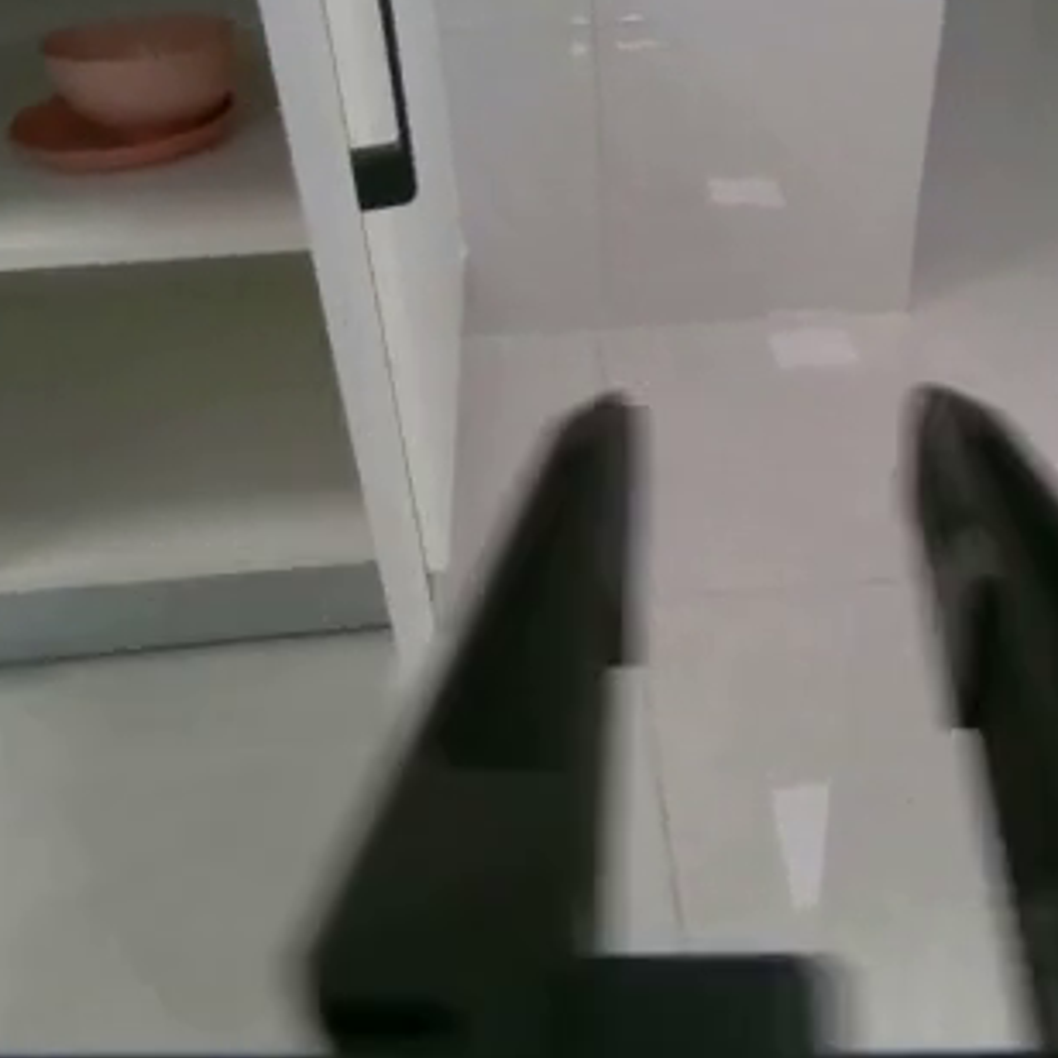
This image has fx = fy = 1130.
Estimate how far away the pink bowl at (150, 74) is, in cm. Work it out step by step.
Real span ≈ 12.6 cm
Opposite edges: (56, 83), (230, 67)
Span in pixels = √((230 - 56)² + (83 - 67)²) = 175 px
Depth = focal length × real span / span in pixels = 1130 × 12.6 / 175 = 81.4 cm
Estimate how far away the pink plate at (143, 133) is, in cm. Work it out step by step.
Real span ≈ 16.8 cm
Opposite edges: (12, 133), (224, 133)
Span in pixels = 224 - 12 = 212 px
Depth = focal length × real span / span in pixels = 1130 × 16.8 / 212 = 89.5 cm
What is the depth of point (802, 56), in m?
1.314
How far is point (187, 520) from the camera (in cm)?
95.9
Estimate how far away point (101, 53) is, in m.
0.906
